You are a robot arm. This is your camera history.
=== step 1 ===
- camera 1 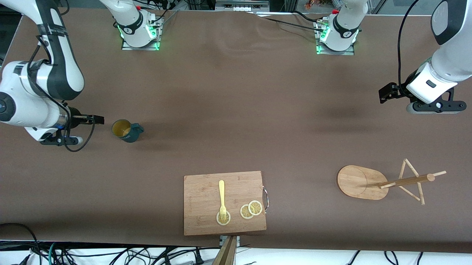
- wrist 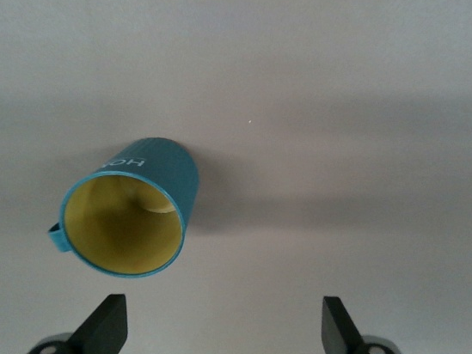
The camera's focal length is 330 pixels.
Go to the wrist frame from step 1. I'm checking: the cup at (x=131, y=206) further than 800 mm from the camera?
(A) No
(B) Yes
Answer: (A)
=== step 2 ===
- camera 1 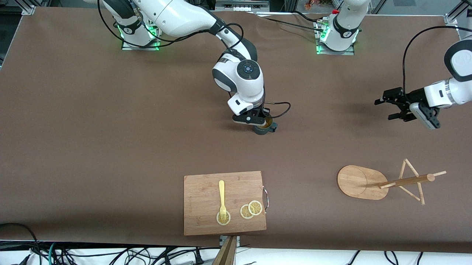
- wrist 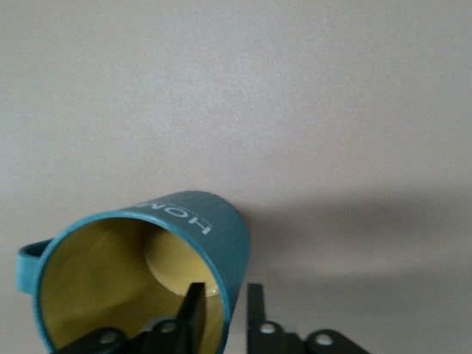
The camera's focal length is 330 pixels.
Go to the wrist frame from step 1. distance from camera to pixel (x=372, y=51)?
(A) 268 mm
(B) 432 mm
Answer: (A)
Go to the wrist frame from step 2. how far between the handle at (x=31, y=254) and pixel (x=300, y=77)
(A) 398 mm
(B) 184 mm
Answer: (B)
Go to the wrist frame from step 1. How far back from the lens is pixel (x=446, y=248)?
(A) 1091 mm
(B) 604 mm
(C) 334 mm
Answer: (C)
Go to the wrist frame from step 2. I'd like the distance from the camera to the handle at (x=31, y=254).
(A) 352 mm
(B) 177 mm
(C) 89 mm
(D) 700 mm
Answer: (B)
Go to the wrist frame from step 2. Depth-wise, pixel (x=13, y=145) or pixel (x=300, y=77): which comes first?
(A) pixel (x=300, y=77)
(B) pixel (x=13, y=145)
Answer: (A)
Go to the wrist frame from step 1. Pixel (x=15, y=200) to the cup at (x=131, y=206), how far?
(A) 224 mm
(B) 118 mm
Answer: (B)
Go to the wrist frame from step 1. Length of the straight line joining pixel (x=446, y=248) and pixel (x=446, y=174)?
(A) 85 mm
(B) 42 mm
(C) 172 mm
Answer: (A)
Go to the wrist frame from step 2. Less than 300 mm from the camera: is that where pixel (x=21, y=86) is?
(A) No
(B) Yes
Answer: (B)
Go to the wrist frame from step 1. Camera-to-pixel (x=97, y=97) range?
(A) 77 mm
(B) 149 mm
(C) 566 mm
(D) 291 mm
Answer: (D)
